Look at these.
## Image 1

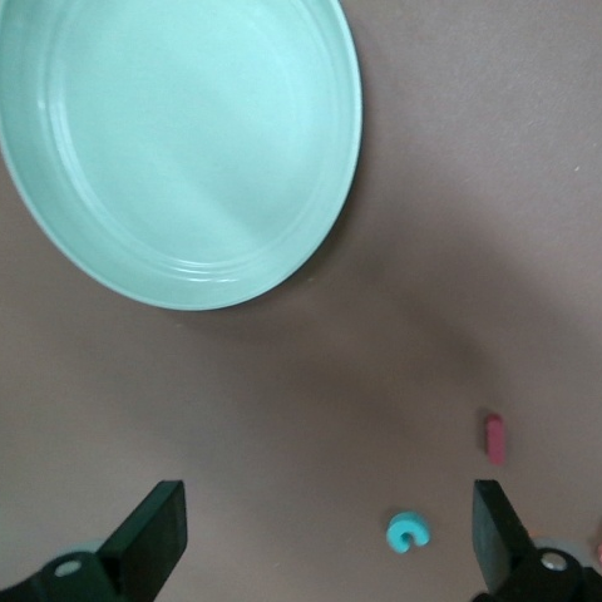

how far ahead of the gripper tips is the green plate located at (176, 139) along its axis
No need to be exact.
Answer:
about 11 cm
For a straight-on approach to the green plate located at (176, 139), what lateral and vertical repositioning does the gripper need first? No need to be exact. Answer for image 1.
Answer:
9 cm left, 14 cm up
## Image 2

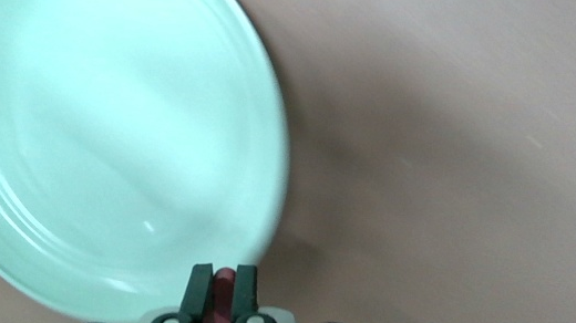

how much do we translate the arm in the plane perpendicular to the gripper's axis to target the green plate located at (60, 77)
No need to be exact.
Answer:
9 cm left, 8 cm up
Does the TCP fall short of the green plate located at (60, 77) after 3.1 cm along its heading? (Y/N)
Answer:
Y
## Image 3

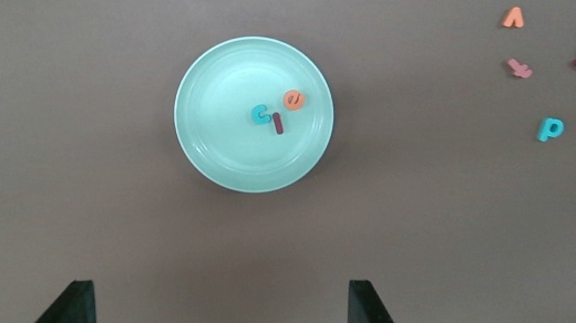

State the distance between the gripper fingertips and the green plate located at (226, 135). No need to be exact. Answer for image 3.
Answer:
about 40 cm
